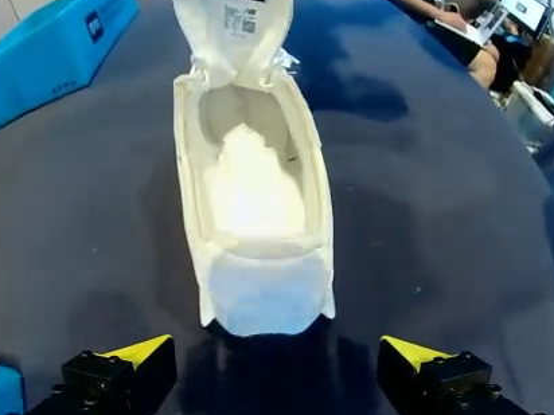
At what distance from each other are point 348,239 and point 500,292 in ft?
0.515

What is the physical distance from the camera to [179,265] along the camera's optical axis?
0.679 ft

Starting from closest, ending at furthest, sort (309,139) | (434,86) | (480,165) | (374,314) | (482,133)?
(309,139), (374,314), (480,165), (482,133), (434,86)

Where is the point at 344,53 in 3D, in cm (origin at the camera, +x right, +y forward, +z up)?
(9.9, 37.1, 23.2)

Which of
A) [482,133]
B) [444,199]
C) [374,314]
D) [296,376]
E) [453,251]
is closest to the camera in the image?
[296,376]

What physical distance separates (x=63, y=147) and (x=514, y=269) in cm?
52.8

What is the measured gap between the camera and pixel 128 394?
59mm

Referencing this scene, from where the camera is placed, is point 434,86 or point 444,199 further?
point 434,86

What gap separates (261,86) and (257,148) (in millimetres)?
72

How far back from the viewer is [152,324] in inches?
7.20

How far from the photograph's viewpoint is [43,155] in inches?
11.01

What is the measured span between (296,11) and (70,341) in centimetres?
61.9

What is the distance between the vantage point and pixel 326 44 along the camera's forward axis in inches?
15.10

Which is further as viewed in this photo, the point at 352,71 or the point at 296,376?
the point at 352,71

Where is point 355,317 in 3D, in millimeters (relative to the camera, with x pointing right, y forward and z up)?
(57, 187, -78)

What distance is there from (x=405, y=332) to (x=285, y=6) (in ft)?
0.751

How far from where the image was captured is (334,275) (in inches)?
8.01

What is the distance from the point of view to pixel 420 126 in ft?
0.952

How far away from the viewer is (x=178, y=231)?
222 millimetres

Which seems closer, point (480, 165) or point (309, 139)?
point (309, 139)

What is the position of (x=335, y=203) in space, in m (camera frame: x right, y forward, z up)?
(0.049, 0.235, 0.004)

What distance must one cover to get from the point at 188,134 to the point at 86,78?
0.370 m

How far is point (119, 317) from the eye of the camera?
184mm
